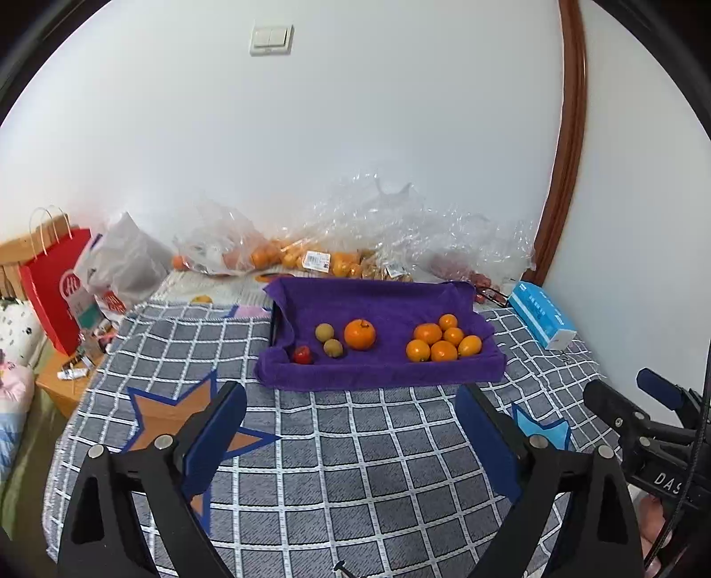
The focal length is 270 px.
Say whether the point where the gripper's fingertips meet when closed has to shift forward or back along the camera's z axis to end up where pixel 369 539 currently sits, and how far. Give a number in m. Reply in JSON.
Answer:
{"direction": "forward", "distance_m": 0.045}

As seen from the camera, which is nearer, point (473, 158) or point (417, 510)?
point (417, 510)

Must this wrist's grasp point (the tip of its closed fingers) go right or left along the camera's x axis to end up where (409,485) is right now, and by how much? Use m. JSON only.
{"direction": "right", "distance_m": 0.058}

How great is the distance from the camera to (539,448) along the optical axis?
6.1 cm

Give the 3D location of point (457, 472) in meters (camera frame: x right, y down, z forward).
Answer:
(0.112, 0.172, 0.235)

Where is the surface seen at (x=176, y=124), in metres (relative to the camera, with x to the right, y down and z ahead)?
(-0.393, -0.417, 0.414)

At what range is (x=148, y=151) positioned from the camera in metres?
0.43

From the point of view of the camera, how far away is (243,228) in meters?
0.43

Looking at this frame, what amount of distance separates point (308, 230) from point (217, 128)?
0.32 m

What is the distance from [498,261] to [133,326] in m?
0.77

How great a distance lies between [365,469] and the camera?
23.6 centimetres

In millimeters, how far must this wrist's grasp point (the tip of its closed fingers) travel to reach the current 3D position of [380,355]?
252

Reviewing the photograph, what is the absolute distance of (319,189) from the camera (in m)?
0.56

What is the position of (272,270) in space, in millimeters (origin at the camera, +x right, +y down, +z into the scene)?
(-162, -80, 549)

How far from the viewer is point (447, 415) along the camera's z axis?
30.5 cm

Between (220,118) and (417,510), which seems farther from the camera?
(220,118)

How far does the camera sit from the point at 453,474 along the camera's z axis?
0.23 metres

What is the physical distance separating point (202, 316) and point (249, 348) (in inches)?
4.66

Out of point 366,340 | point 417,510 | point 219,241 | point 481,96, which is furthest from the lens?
point 481,96

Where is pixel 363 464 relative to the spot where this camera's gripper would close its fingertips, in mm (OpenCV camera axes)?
(13, 119, 110)

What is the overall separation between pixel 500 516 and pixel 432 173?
0.65 m

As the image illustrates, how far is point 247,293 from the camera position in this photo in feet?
1.53

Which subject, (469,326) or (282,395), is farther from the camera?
(469,326)

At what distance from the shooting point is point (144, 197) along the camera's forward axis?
1.612ft

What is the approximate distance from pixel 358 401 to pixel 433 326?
16.2 centimetres

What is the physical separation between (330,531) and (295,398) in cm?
16.0

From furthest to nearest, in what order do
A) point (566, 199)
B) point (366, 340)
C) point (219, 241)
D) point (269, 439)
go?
point (566, 199) → point (219, 241) → point (366, 340) → point (269, 439)
